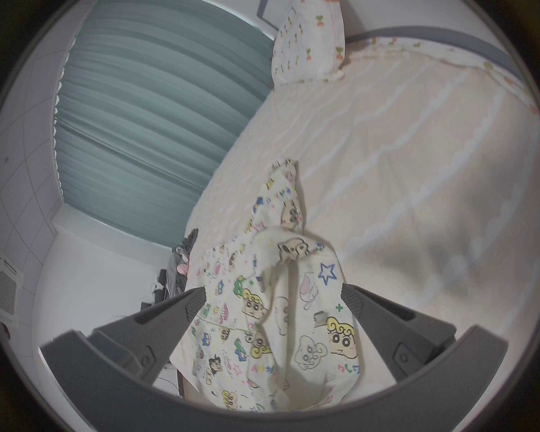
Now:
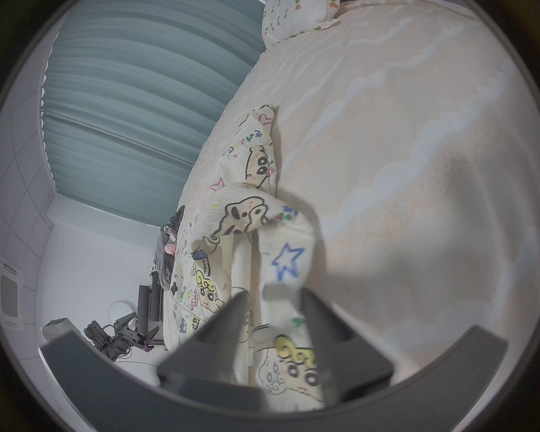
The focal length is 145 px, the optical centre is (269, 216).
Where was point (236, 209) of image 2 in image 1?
[285, 246]
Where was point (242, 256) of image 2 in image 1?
[284, 276]
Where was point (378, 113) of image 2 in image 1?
[368, 190]
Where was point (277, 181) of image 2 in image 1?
[304, 226]
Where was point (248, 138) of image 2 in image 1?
[281, 193]
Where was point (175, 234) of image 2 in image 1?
[187, 255]
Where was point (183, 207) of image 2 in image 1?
[196, 230]
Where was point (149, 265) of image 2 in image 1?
[152, 282]
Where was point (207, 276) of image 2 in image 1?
[257, 292]
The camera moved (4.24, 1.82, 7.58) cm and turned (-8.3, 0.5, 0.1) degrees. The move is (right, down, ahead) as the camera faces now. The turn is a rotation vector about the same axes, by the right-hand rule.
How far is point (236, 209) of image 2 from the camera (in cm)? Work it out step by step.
Same point in image 1: (285, 246)
Lens distortion: small
Without the rotation = (285, 246) rotated by (8.3, -0.5, -0.1) degrees = (283, 225)
Shift in x = 283 - 236 = 47 px
Pixels from centre = 283 - 269 = 14 px
Depth = (focal length × move right - pixels from centre × move ahead) / shift = (145 × 4.24 - 14 × 7.58) / 47 = (614.8 - 106.12) / 47 = 508.68 / 47 = 10.8 cm
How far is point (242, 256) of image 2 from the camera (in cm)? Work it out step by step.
Same point in image 1: (284, 276)
Lens distortion: small
Without the rotation = (284, 276) rotated by (8.3, -0.5, -0.1) degrees = (282, 253)
Shift in x = 282 - 242 = 40 px
Pixels from centre = 282 - 269 = 13 px
Depth = (focal length × move right - pixels from centre × move ahead) / shift = (145 × 4.24 - 13 × 7.58) / 40 = (614.8 - 98.54) / 40 = 516.26 / 40 = 12.9 cm
